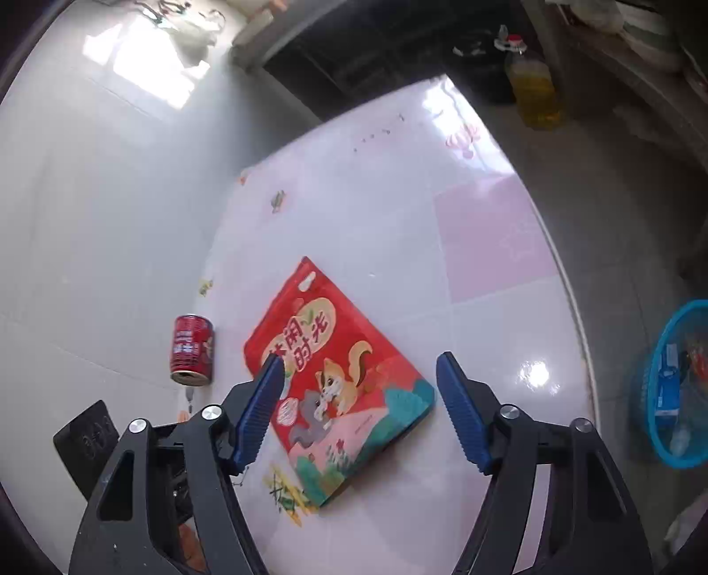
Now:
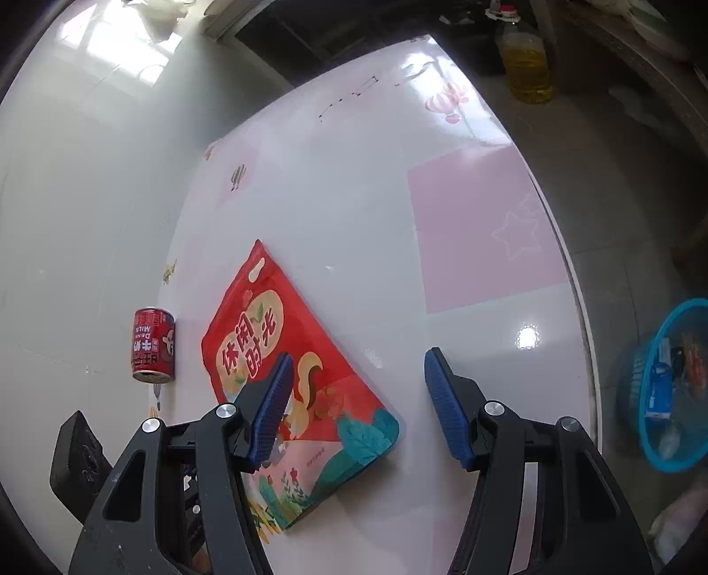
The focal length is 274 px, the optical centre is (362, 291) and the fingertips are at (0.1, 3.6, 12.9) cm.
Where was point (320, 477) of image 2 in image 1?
[367, 440]
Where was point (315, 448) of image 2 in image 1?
[364, 416]
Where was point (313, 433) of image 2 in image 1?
[361, 405]
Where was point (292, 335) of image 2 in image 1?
[344, 330]
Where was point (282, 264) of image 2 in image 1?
[330, 276]
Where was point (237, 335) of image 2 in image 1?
[286, 336]
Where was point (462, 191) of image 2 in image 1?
[477, 215]
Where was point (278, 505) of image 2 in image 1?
[319, 480]
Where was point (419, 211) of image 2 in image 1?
[444, 232]
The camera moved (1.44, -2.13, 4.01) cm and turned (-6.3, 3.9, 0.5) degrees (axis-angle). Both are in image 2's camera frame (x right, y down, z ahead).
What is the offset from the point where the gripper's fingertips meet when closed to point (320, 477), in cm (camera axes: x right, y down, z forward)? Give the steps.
In image 1: (367, 440)
Lens distortion: too large to triangulate
Depth ≈ 11.6 cm
Right of the camera ≈ -2.2 cm
Down from the camera ≈ 9.6 cm
From the fingertips = (right, down, depth) - fingertips = (-2.2, 9.6, 11.6) - (0.1, 3.6, 12.9) = (-2.3, 6.0, -1.3) cm
If I closed now, would that point be between the fingertips? no
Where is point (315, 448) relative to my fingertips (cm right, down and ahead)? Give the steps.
In image 1: (364, 416)
Lens distortion: too large to triangulate
Depth ≈ 12.5 cm
Right of the camera ≈ -2.5 cm
Down from the camera ≈ 8.3 cm
From the fingertips = (right, down, depth) - fingertips = (-2.5, 8.3, 12.5) - (0.1, 3.6, 12.9) = (-2.6, 4.7, -0.4) cm
If I closed now, would that point be between the fingertips? no
